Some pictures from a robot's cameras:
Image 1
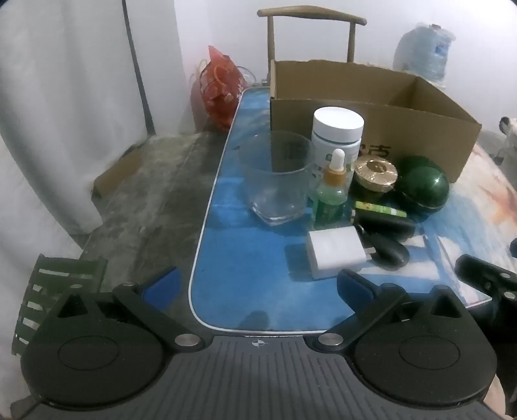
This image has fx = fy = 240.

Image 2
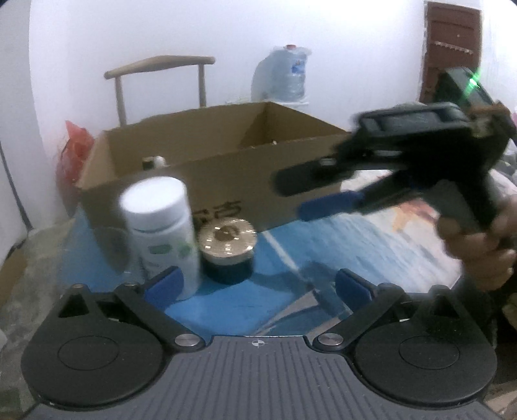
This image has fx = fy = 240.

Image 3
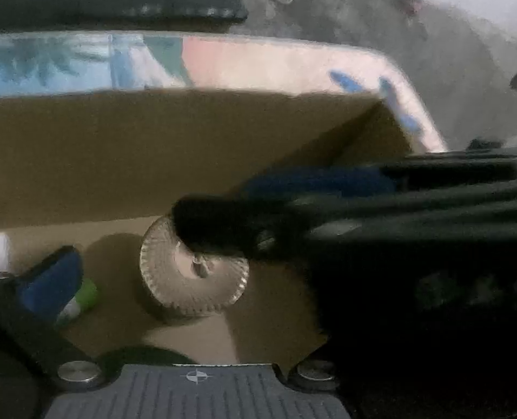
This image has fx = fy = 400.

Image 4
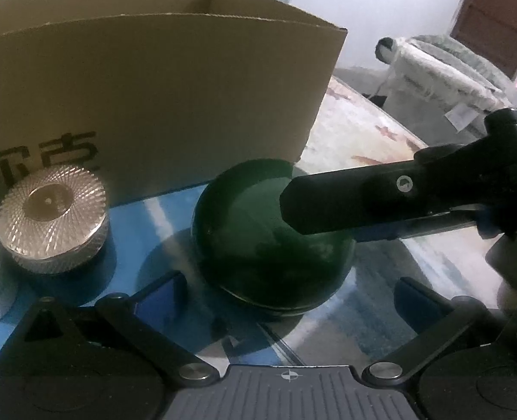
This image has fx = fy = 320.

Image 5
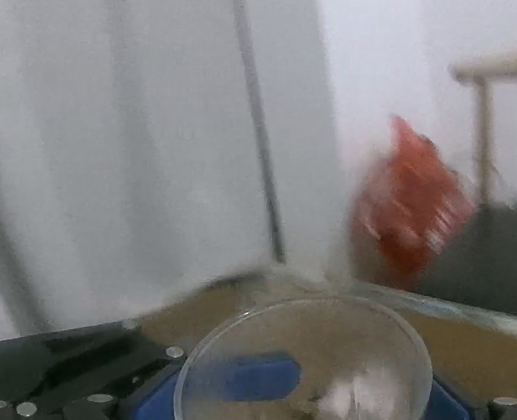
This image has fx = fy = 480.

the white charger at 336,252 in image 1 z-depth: 0.205 meters
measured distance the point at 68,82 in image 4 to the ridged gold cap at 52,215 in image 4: 0.055 meters
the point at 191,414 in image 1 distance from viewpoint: 0.036 meters
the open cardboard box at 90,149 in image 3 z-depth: 0.170 meters
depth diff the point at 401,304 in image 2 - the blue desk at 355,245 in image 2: -0.192 meters
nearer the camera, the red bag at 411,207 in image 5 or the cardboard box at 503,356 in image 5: The cardboard box
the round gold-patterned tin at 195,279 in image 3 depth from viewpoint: 0.196 meters
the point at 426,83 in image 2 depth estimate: 2.168 meters
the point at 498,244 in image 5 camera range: 0.702 meters
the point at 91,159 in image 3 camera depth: 0.177 meters
